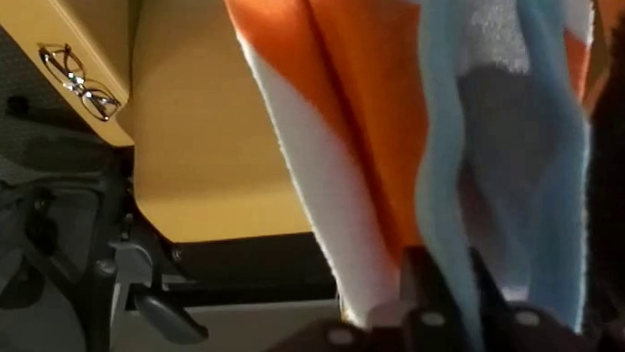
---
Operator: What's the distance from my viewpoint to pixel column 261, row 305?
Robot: 241.3 cm.
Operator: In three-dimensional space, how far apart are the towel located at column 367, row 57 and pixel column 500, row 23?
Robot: 3.7 cm.
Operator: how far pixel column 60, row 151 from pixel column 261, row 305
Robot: 87.7 cm.
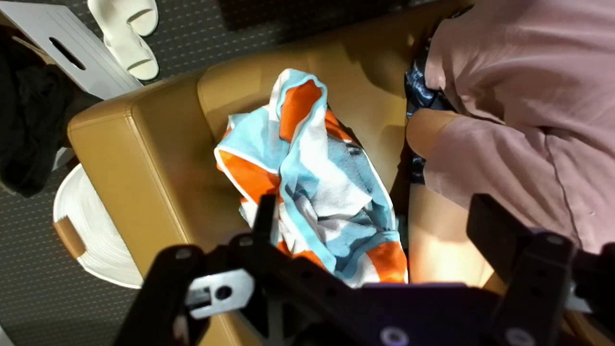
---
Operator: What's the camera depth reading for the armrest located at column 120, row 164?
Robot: 48.8 cm.
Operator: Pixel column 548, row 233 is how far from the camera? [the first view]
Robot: 16.5 cm.
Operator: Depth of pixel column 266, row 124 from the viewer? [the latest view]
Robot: 63.8 cm.
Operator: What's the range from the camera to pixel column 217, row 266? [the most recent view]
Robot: 11.2 cm.
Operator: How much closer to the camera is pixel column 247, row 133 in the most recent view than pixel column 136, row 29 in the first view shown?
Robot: 39.9 cm.
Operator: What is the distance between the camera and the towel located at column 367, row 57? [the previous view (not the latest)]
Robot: 17.7 cm.
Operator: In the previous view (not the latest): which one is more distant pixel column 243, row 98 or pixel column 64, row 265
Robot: Pixel column 64, row 265.
